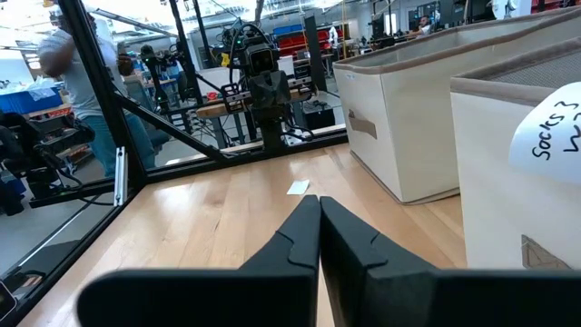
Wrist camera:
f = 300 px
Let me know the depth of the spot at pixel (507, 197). about 7.6 in
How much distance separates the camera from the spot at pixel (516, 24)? about 19.0 in
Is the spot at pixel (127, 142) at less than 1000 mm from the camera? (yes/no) yes
